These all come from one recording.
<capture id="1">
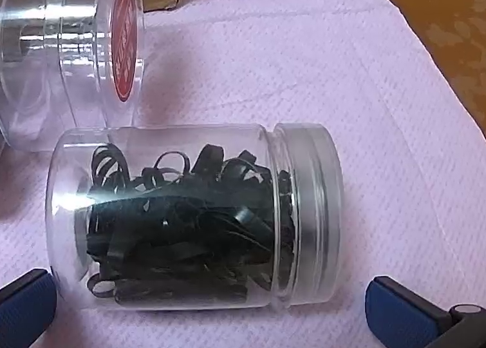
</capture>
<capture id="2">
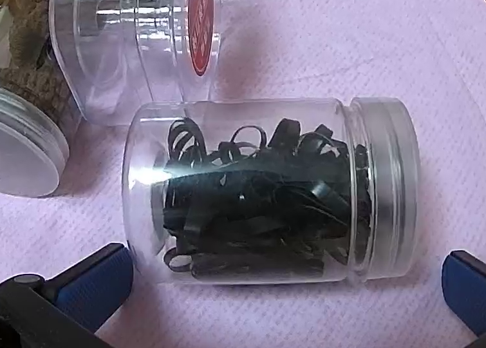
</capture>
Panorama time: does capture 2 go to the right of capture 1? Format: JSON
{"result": "no"}
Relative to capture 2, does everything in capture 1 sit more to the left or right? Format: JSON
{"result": "left"}
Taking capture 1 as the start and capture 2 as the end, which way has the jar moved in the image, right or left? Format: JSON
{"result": "right"}
